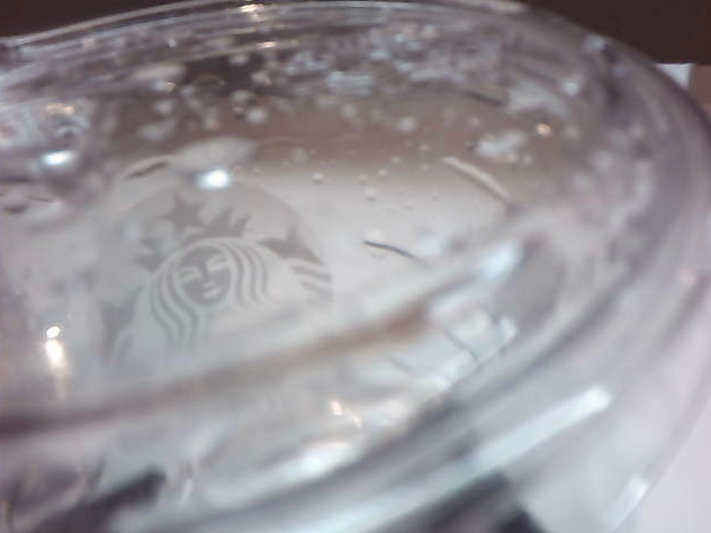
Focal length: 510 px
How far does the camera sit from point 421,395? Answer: 158mm
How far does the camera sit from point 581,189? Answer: 231mm
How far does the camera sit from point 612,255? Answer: 197mm
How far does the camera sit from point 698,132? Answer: 249mm
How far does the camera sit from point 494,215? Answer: 229mm
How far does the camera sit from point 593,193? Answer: 228mm
